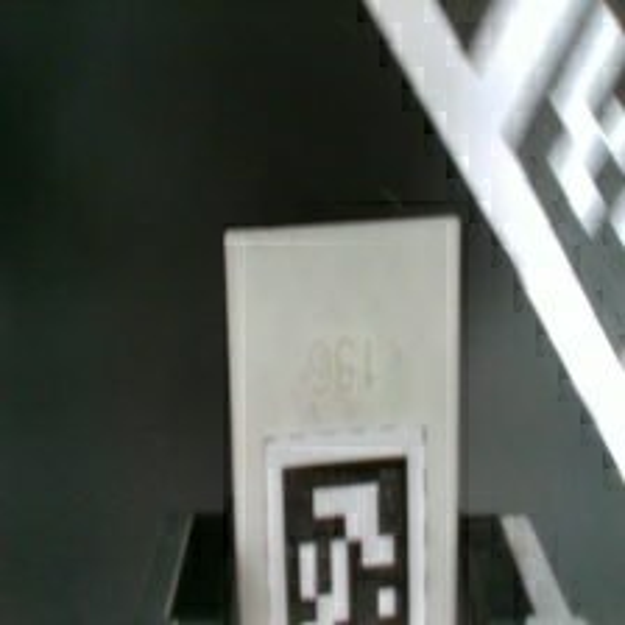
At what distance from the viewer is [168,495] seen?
126mm

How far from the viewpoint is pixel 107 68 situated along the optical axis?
0.111m

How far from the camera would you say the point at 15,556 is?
12.8cm

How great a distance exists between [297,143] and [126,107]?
0.043 m

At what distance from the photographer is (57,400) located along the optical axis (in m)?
0.122

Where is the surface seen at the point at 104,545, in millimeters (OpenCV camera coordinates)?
(-61, 39, 128)

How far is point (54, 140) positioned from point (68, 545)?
65 mm

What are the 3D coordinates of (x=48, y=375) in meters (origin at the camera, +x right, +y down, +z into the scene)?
(-0.073, 0.010, 0.121)

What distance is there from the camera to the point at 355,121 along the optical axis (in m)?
0.113

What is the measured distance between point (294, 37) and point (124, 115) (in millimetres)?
45

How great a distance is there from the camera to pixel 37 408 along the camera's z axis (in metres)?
0.122

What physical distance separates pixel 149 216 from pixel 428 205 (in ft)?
0.240

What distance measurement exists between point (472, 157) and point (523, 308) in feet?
0.091

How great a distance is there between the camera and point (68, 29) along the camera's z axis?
0.109m

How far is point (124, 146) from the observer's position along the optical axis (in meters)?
0.113

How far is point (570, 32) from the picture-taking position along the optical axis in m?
0.111

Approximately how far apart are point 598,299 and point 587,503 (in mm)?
35

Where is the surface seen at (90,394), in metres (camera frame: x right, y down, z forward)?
(-0.062, 0.014, 0.122)
